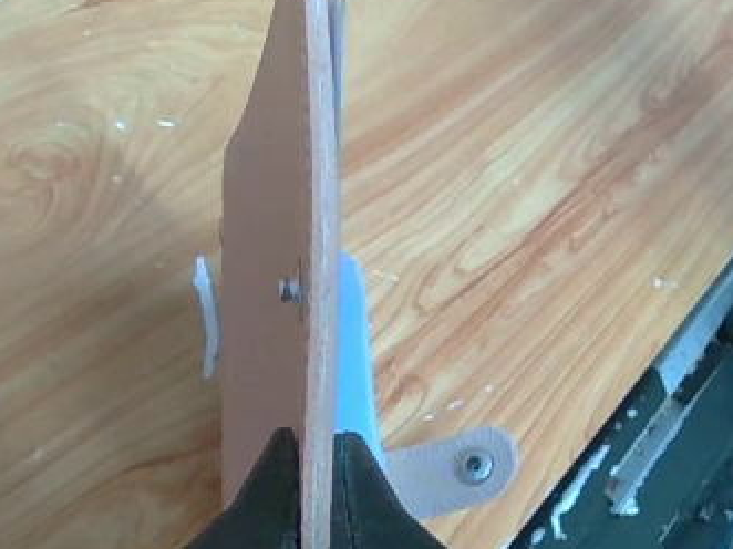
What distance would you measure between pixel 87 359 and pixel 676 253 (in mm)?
258

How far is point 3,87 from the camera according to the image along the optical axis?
242 mm

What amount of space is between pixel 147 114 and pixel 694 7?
0.32 metres

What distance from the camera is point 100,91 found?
259 mm

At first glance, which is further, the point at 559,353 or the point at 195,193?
the point at 559,353

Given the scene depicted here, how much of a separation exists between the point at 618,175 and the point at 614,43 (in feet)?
0.22

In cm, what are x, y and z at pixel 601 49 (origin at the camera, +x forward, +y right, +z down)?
(41.6, 9.9, -9.5)

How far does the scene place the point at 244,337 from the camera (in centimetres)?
15.8

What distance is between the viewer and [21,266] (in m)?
0.23

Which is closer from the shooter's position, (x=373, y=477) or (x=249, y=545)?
(x=249, y=545)

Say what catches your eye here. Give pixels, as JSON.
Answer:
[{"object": "card holder", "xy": [282, 213]}]

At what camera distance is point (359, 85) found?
0.32 m

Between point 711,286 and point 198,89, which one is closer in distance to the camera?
point 198,89

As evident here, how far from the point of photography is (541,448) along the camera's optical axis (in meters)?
0.31

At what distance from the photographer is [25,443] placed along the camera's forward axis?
21.4 centimetres

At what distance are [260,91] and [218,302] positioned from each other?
118 millimetres

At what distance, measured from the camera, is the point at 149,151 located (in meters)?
0.26

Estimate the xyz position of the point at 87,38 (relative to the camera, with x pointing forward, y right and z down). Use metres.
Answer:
(0.262, -0.076, -0.064)
